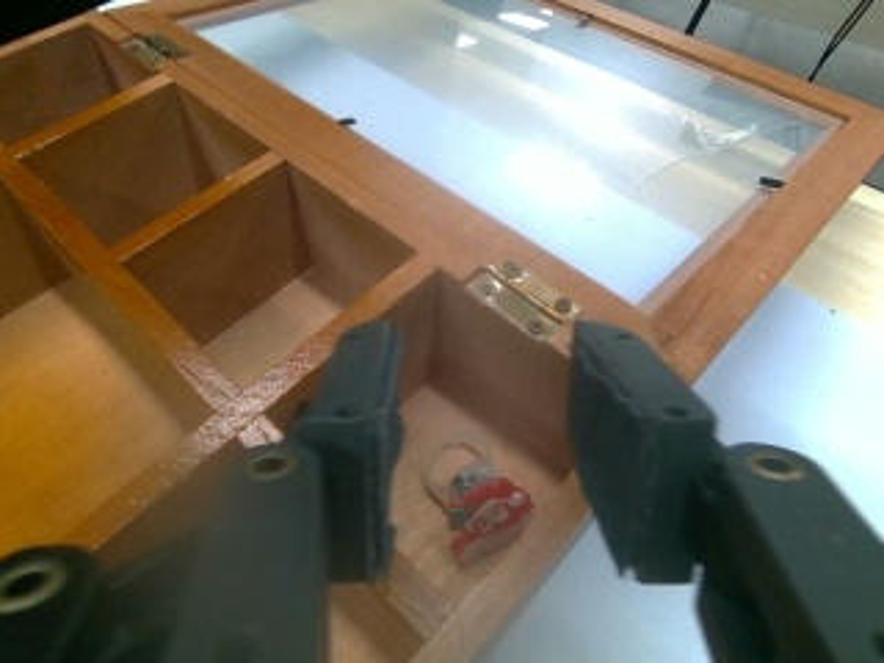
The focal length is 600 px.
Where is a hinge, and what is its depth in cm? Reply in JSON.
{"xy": [506, 285], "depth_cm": 14.9}
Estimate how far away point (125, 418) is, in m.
0.184
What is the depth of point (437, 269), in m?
0.152
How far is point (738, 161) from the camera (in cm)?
22.0
